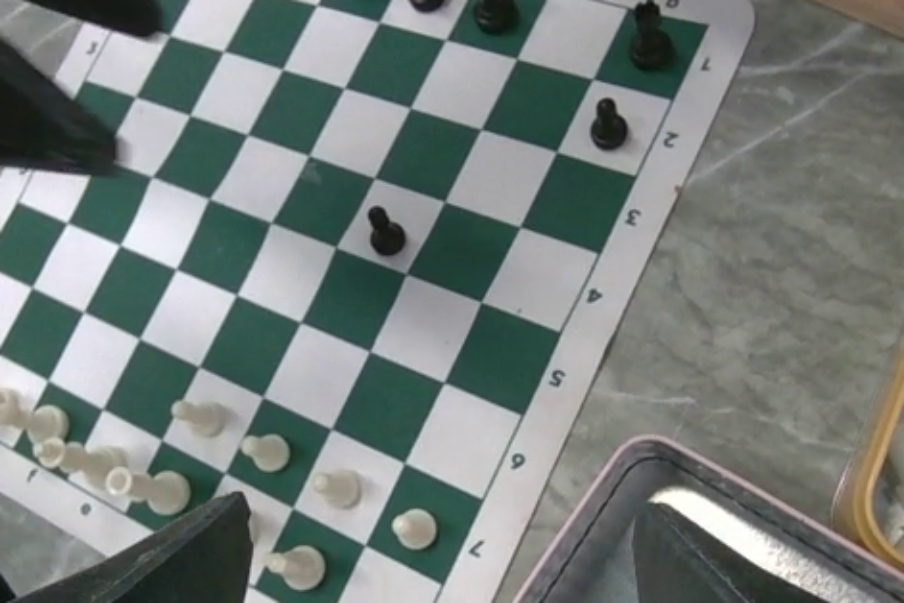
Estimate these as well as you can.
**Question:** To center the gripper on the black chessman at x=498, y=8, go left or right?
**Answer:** right

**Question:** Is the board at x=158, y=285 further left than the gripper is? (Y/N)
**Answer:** Y

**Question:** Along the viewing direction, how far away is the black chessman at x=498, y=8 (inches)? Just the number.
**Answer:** 14.6

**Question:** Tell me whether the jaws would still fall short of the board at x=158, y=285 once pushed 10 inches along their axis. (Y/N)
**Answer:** N

